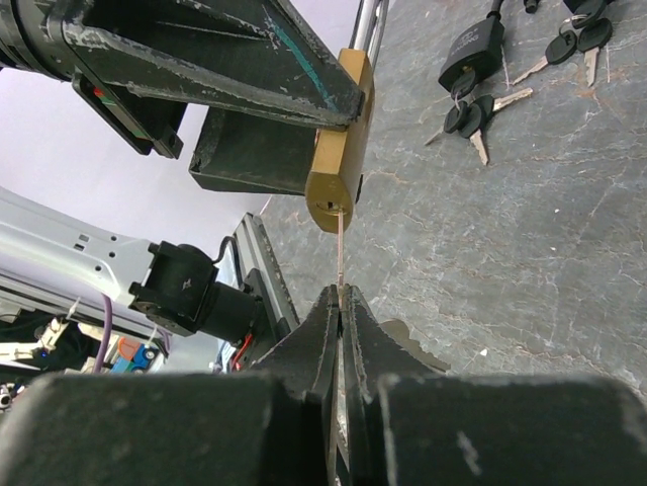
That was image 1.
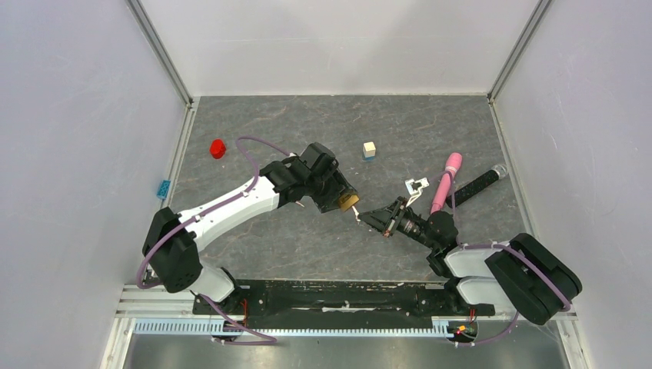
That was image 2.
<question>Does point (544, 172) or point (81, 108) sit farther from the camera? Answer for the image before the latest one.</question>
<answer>Point (81, 108) is more distant.</answer>
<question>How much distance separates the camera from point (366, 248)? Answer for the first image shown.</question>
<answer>420 millimetres from the camera.</answer>
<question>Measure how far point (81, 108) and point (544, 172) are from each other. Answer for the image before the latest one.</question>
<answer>Looks like 678 millimetres.</answer>
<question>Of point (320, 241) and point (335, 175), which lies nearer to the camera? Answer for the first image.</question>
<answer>Point (335, 175) is nearer.</answer>
